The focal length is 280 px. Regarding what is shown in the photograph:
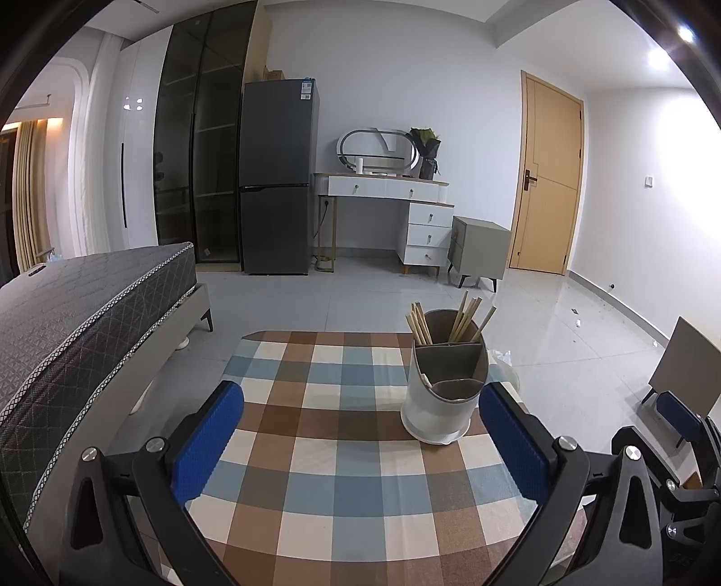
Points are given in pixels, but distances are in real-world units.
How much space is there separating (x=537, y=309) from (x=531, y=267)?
3.713 ft

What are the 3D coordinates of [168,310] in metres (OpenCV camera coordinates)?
(-0.720, 0.009, 0.868)

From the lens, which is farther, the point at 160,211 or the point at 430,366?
the point at 160,211

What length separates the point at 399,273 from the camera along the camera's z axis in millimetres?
2094

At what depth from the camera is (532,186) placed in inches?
85.33

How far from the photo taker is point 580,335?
1.373m

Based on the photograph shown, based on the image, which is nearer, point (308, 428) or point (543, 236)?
point (308, 428)

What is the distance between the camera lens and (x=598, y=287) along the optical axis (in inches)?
82.86

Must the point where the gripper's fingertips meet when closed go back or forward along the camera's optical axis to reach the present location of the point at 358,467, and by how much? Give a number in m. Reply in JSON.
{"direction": "forward", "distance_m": 0.211}

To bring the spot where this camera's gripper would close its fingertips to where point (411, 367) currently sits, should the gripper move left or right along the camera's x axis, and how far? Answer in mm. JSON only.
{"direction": "right", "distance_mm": 70}

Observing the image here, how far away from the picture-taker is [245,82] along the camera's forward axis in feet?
4.487

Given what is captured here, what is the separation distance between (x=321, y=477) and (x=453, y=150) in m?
2.460

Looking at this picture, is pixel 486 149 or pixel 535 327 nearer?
pixel 535 327

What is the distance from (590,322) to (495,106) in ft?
6.620

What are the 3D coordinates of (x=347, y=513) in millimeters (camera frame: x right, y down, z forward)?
(-15, 253, 275)

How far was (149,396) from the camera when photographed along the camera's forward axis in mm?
785

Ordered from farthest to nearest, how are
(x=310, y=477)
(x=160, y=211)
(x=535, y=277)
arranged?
1. (x=535, y=277)
2. (x=160, y=211)
3. (x=310, y=477)

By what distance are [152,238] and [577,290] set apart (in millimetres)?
3955

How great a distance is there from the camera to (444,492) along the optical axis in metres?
0.301

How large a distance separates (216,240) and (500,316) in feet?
6.736

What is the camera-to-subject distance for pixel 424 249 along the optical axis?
1.970m

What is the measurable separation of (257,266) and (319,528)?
185.6 centimetres

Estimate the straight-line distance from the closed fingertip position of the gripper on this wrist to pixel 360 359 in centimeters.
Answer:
44.6

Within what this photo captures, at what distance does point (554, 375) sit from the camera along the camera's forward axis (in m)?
1.043

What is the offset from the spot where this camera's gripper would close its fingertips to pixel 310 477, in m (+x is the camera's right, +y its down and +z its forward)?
(-0.066, 0.192, 0.190)

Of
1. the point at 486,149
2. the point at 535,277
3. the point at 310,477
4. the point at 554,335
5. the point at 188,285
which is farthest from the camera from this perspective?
the point at 535,277

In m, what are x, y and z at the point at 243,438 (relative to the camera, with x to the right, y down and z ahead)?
(-0.177, 0.199, 0.365)
